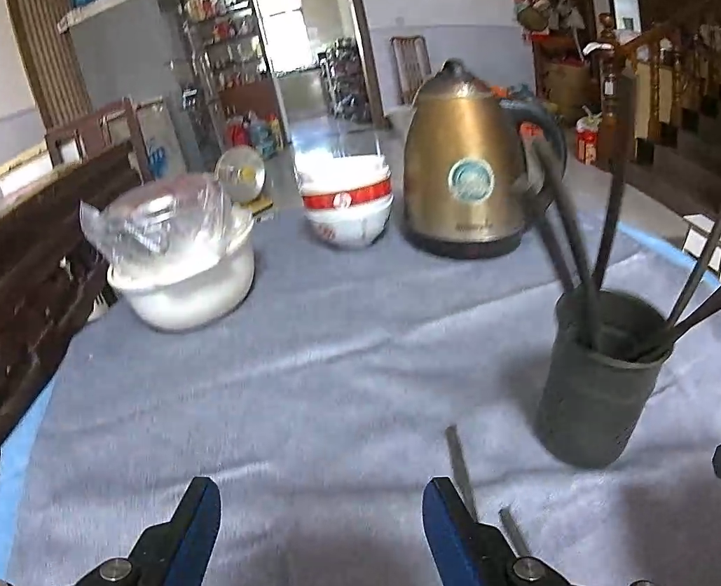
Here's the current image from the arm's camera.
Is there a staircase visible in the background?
Yes, a staircase is visible in the background on the right.
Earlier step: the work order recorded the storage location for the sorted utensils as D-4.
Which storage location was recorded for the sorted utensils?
The recorded storage location was D-4.
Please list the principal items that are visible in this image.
The visible items include a kettle, stacked bowls, a white bowl with clear plastic, a dark cup holding slender sticks or utensils, a grey cloth, a chair and a staircase.
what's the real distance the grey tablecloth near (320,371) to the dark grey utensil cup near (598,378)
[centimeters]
23
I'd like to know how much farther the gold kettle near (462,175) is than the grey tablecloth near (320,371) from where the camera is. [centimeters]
9
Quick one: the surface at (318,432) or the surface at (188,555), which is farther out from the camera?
surface at (318,432)
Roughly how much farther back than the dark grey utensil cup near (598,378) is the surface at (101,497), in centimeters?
6
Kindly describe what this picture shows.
The picture shows a cloth-covered table bearing household tableware and a kettle, with gripper fingers in the foreground and a cluttered domestic interior behind it.
